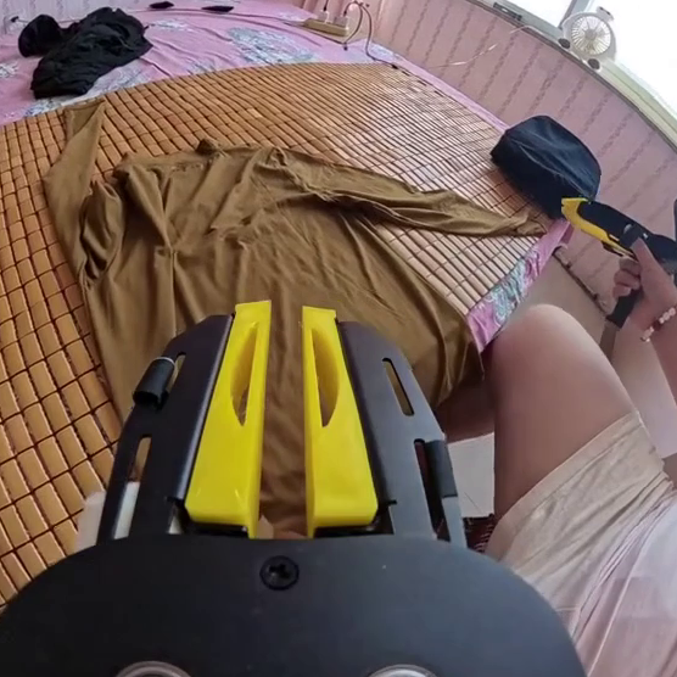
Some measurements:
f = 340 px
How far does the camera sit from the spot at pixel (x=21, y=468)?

24.1 cm

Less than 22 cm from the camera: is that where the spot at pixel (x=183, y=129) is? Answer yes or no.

no

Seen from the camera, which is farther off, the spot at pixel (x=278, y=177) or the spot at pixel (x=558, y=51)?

the spot at pixel (x=558, y=51)

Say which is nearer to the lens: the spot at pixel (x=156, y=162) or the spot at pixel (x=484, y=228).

the spot at pixel (x=156, y=162)

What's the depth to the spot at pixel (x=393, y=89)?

94.3 cm

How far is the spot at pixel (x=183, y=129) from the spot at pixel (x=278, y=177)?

23.5 cm

